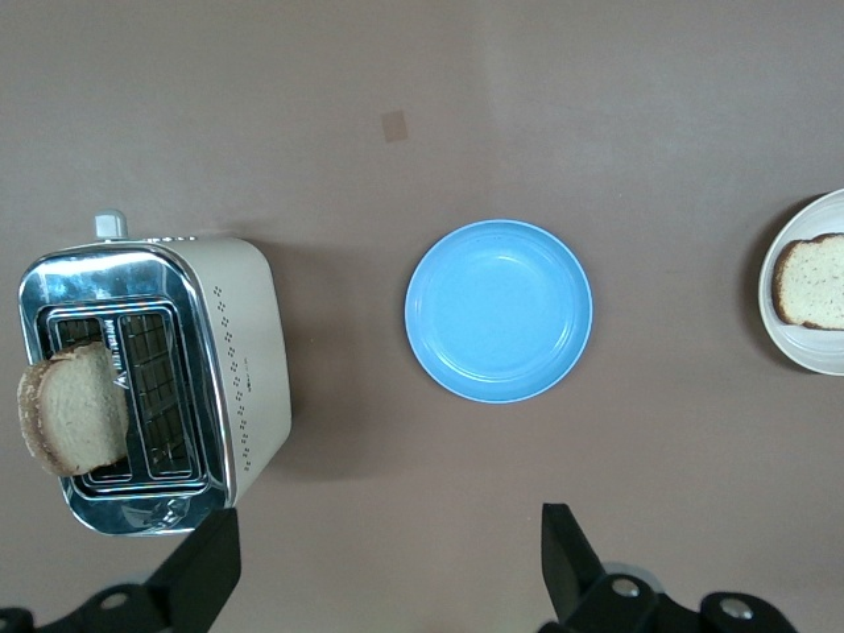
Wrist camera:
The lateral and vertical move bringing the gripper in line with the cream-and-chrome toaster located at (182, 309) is 17.9 cm left and 5.2 cm up.
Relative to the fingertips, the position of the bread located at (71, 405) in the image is higher.
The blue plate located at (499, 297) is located 40.9 cm from the end effector's fingertips.
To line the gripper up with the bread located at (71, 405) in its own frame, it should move 26.3 cm left and 2.2 cm down.
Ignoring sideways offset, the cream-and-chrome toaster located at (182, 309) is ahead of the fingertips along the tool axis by 23.6 cm.
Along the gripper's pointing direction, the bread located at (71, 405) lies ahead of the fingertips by 22.4 cm.
